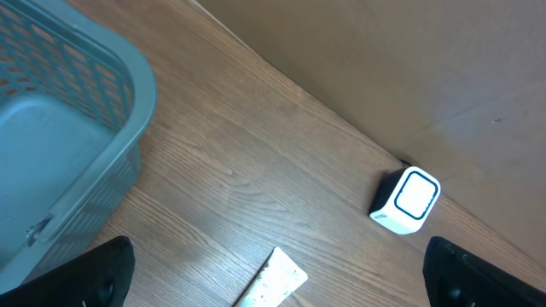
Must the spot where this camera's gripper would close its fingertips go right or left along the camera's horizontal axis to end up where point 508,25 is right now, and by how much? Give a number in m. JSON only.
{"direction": "right", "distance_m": 0.297}

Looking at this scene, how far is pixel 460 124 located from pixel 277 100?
357 millimetres

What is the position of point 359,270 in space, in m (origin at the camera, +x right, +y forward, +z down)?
(0.170, 0.555, 0.235)

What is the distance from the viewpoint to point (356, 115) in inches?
24.69

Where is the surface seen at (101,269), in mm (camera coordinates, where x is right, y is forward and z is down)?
(-50, 79, 33)

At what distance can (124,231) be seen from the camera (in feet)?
1.507

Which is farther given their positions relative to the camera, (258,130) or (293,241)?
(258,130)

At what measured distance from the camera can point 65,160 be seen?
1.511 ft

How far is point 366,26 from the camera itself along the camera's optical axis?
0.456 metres

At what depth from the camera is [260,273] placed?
0.491 metres

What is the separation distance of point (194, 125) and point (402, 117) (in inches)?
16.38

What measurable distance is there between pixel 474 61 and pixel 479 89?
0.168 feet

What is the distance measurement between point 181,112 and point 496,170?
2.061ft

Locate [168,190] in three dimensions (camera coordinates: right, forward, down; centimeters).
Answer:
(-19.2, 49.8, 6.5)

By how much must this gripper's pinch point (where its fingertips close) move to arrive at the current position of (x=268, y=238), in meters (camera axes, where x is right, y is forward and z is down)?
(-0.012, 0.427, 0.125)

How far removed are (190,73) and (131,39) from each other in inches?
5.30

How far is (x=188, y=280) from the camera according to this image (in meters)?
0.465

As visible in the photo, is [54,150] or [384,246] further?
[384,246]

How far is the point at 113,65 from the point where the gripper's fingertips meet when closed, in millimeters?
258

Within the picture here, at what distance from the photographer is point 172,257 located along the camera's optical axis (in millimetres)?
469

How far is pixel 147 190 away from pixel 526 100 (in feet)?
2.034

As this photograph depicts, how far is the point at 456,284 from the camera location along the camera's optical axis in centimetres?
7.2

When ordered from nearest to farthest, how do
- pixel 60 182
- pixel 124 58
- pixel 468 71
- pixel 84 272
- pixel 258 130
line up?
pixel 84 272, pixel 124 58, pixel 468 71, pixel 60 182, pixel 258 130

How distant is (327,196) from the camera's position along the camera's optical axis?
582 millimetres

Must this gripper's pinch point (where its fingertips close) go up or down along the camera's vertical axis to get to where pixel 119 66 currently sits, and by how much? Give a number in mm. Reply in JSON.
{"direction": "up", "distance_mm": 117}

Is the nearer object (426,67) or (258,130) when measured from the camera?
(426,67)

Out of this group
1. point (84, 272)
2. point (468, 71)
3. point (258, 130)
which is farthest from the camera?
point (258, 130)
